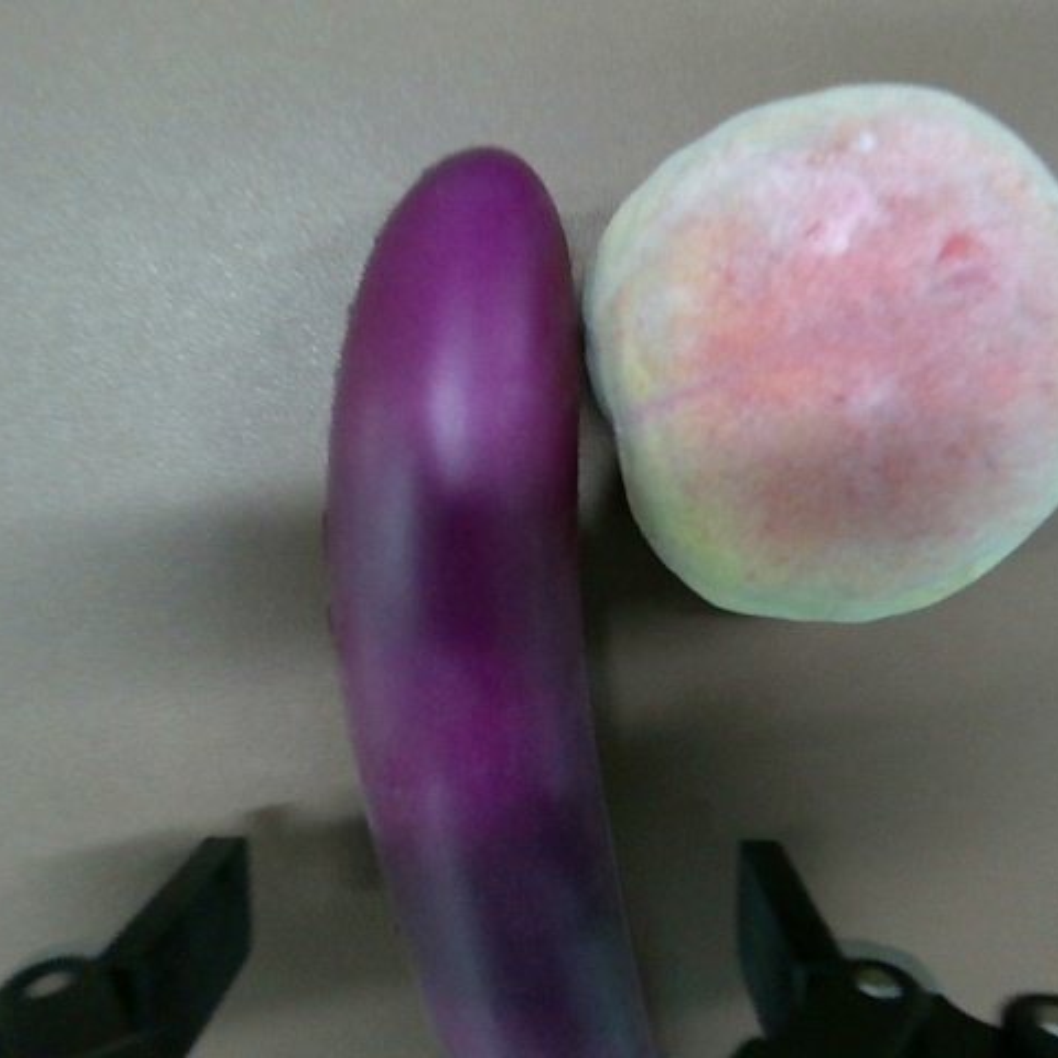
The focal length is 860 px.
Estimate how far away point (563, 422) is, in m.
0.134
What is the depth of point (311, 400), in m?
0.148
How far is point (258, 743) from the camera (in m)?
0.153
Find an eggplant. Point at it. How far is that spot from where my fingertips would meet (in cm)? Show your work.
Where the fingertips would meet: at (495, 861), depth: about 16.4 cm
Eggplant: at (477, 664), depth: about 12.4 cm
Ahead = object depth - fingertip depth = 12.4 - 16.4 = -4.0 cm
Right of the fingertips: about 0.0 cm
Down from the fingertips: about -4.4 cm
Total distance = sqrt(ahead^2 + right^2 + down^2) = sqrt((-4.0)^2 + 0.0^2 + (-4.4)^2) = 5.9 cm
